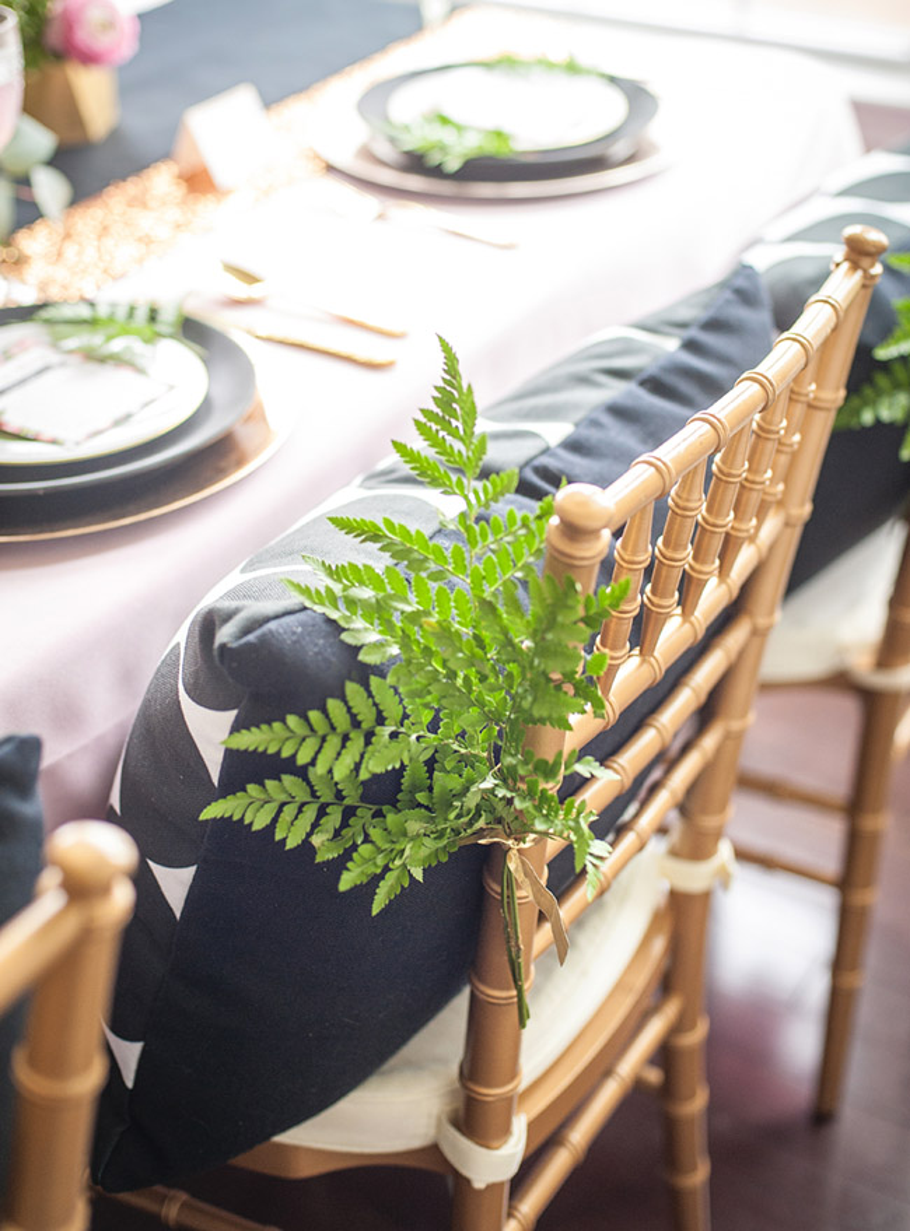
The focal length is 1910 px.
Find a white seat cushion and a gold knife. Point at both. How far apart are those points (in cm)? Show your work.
White seat cushion: at (545, 1035), depth ~ 125.6 cm
Gold knife: at (304, 343), depth ~ 137.9 cm
Difference in the image plane ~ 50.2 cm
Depth difference = 137.9 - 125.6 = 12.3 cm
Total distance = sqrt(difference in the image plane**2 + depth difference**2) = sqrt(50.2**2 + 12.3**2) = 51.7 cm
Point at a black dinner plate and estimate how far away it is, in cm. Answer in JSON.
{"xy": [522, 158], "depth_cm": 160.5}
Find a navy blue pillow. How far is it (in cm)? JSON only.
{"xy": [270, 912], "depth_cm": 105.9}
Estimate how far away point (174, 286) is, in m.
1.457
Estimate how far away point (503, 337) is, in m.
1.427
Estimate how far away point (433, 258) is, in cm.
149.4
